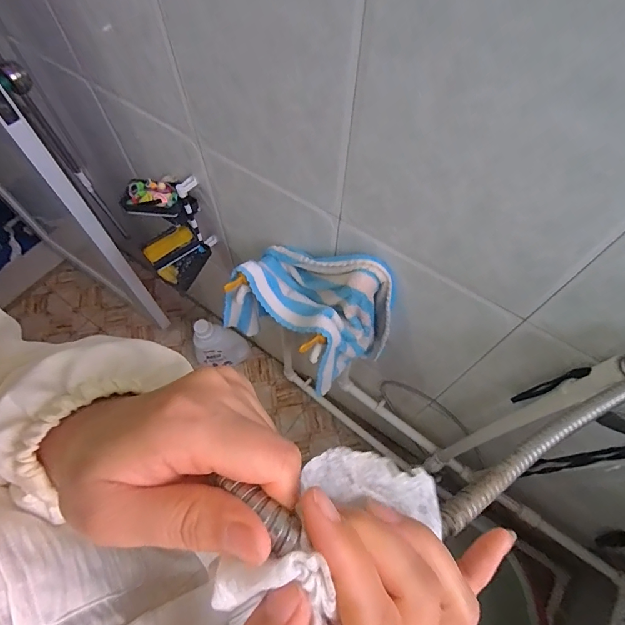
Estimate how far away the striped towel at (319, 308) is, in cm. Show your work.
Endpoints: (223, 321), (390, 321)
Physical size ~ 31.2 cm
Size in the image = 390 - 223 = 167 px
Focal length ~ 380 px
Depth = focal length * physical size / size in the image = 380 * 31.2 / 167 = 71.0 cm
